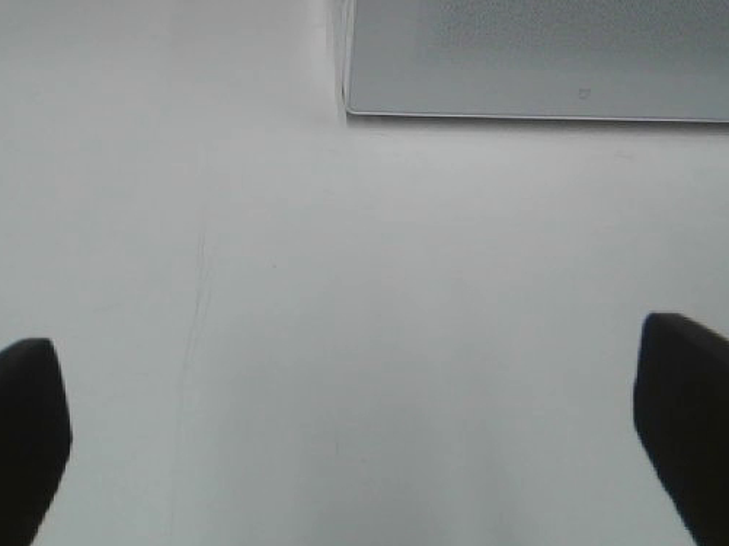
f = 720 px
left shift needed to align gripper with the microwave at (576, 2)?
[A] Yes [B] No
B

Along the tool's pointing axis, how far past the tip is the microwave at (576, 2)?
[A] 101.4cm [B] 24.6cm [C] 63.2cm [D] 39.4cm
D

